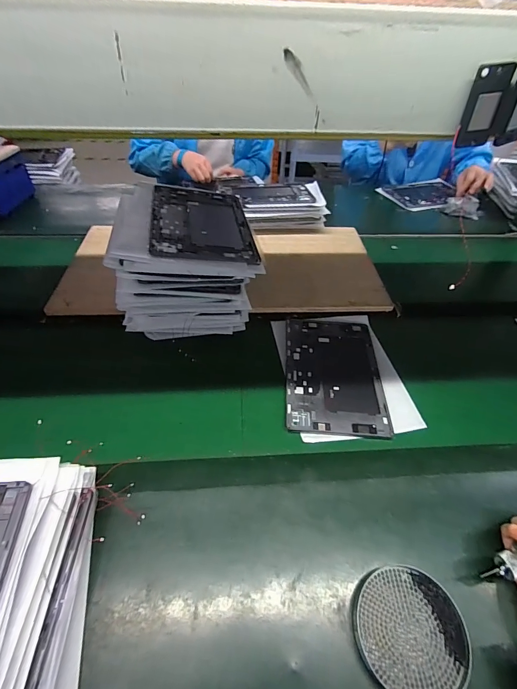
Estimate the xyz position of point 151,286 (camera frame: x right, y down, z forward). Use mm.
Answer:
(-167, -91, 519)

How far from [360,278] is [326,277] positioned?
0.270 ft

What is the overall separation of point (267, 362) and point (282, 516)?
261 mm

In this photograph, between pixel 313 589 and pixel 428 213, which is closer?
pixel 313 589

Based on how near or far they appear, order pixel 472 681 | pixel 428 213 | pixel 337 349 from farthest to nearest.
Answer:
pixel 428 213, pixel 337 349, pixel 472 681

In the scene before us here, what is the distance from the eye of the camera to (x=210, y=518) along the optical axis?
423mm

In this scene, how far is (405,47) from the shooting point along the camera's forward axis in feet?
0.52

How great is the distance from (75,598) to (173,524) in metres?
0.12

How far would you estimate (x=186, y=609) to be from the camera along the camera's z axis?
1.195 ft

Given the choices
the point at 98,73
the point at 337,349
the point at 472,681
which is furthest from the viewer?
the point at 337,349

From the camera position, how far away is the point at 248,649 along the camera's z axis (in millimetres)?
346

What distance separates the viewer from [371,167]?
123.1 cm

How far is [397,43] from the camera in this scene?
0.16m

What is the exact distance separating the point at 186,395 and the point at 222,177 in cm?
95.4

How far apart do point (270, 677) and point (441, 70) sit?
0.51 meters

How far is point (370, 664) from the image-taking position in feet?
1.11

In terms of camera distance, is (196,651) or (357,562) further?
(357,562)

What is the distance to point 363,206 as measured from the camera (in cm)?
138.1

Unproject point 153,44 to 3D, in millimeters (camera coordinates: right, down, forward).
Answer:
(-143, -411, 454)

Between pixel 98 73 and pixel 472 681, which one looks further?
pixel 98 73

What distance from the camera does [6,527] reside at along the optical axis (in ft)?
1.07

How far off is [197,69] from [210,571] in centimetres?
68.1

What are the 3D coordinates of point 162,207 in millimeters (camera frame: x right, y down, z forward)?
(-176, -252, 609)
